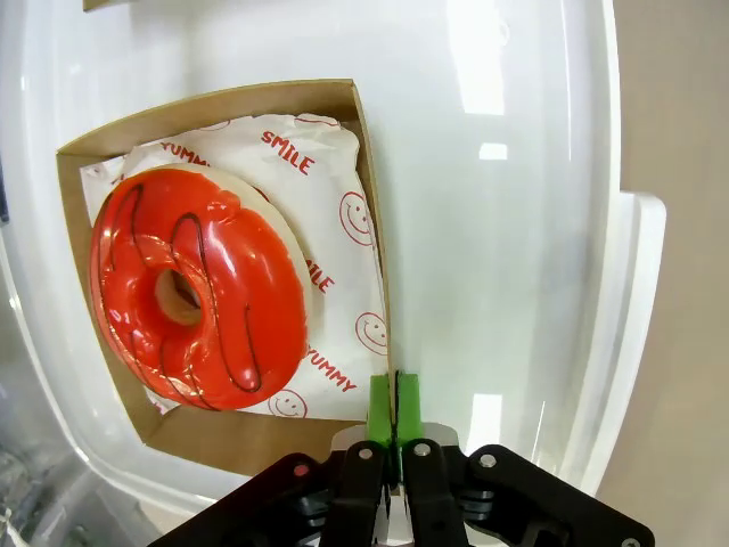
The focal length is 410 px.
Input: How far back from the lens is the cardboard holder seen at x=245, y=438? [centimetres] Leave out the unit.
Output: 16.9
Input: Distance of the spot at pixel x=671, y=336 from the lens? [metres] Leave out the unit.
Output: 0.132
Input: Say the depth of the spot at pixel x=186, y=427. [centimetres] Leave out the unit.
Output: 17.6
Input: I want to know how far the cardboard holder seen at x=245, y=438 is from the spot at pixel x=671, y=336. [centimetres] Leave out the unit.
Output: 18.5
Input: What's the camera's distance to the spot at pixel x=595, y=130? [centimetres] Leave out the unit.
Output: 10.7
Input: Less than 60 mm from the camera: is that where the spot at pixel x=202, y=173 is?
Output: No.
